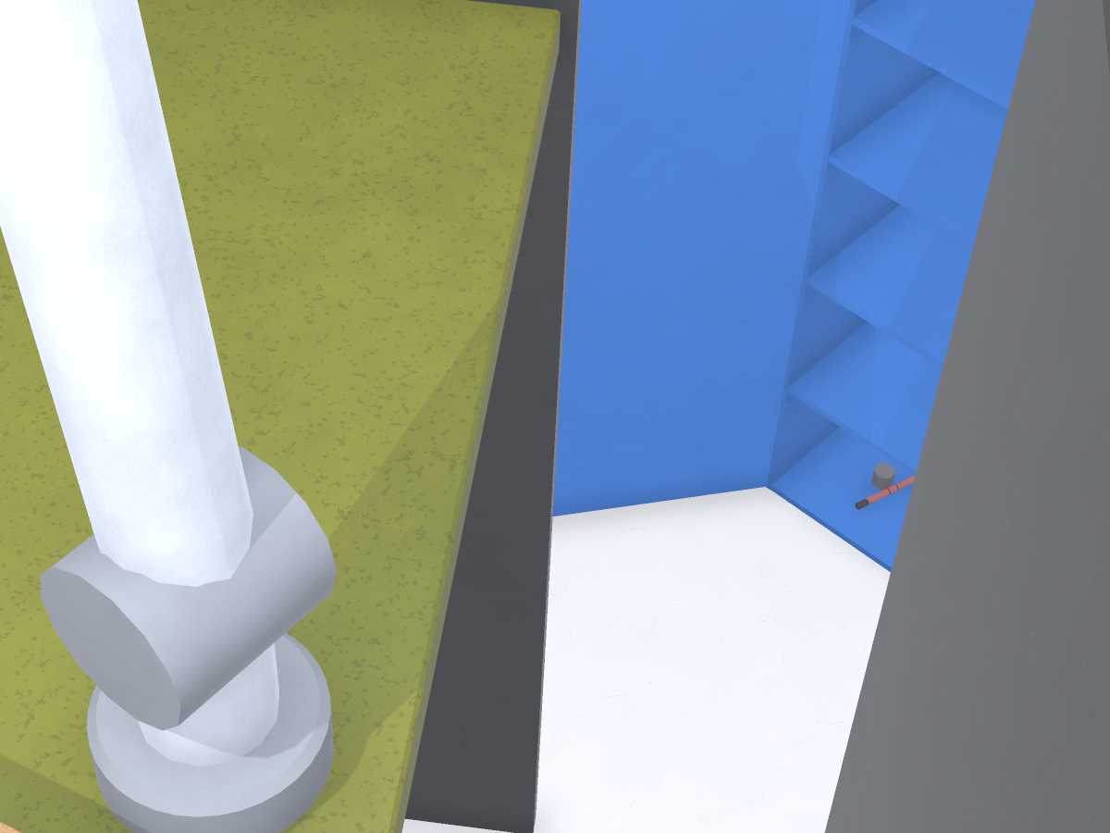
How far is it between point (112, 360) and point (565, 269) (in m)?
0.714

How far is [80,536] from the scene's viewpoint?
2.932 ft

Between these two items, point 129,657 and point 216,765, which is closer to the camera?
point 129,657

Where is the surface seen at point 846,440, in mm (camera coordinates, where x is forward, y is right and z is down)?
(2139, 304, 25)

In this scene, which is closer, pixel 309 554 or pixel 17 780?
pixel 309 554

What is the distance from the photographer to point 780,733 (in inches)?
74.70

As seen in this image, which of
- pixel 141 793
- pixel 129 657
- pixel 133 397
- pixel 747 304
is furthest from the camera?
pixel 747 304

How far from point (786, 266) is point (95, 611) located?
1234 mm

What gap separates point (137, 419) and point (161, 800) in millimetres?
186

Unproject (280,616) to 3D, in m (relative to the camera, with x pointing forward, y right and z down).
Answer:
(0.728, -0.097, 0.071)

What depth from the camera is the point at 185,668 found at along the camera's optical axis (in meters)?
0.698

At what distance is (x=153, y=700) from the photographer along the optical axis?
28.24 inches

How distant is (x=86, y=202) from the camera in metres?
0.589

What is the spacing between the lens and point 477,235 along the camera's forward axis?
1.034 meters

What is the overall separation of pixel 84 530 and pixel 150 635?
0.720 ft

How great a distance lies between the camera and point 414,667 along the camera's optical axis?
853 mm

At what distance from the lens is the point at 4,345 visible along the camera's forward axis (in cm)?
97.0

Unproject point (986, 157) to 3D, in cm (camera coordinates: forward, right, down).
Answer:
(177.7, 37.4, -22.4)

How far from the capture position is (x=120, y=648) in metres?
0.709

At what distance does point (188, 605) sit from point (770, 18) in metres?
1.069

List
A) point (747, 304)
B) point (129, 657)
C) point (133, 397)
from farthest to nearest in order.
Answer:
point (747, 304) > point (129, 657) > point (133, 397)

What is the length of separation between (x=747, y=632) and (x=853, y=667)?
0.105 metres
